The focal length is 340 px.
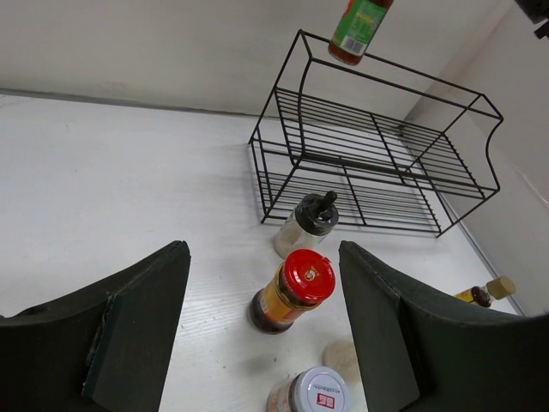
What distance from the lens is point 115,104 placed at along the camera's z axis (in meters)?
0.609

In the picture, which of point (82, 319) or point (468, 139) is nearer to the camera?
point (82, 319)

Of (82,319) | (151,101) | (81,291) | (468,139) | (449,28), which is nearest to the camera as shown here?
(82,319)

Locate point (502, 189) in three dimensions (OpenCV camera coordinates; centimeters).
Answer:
(53.4, -5.1, 78.7)

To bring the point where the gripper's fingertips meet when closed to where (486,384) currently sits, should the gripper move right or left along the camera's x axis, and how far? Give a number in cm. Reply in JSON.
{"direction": "right", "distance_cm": 4.0}

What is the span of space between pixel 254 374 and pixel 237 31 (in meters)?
0.561

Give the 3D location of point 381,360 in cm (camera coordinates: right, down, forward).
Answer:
(3.0, 4.3, 9.5)

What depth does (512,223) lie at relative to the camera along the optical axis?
2.526 feet

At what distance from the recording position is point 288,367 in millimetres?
444

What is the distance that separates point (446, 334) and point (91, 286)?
8.8 centimetres

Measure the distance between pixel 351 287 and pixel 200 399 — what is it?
1.104 feet

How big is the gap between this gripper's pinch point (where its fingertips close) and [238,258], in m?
0.371

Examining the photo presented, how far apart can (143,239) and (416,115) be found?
0.848 metres

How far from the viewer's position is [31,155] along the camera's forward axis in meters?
0.477

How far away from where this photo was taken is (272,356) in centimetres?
44.4

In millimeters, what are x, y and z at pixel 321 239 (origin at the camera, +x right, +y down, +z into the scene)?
(67, 44, 507)

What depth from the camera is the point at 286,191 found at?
2.088 ft

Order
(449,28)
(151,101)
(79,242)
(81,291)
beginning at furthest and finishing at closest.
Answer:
(449,28), (151,101), (79,242), (81,291)

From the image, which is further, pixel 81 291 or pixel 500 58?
pixel 500 58

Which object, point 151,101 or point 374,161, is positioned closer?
point 151,101

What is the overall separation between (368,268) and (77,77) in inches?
25.21

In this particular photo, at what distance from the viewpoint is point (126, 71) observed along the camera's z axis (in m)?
0.590

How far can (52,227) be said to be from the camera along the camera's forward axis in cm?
43.0

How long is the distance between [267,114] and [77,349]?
0.748 metres

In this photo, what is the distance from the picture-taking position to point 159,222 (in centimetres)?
49.5

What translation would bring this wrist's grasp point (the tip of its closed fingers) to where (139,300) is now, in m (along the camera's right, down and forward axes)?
(-0.032, 0.008, -0.058)

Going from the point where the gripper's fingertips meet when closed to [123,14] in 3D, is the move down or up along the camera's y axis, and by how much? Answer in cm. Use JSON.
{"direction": "up", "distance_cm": 32.1}
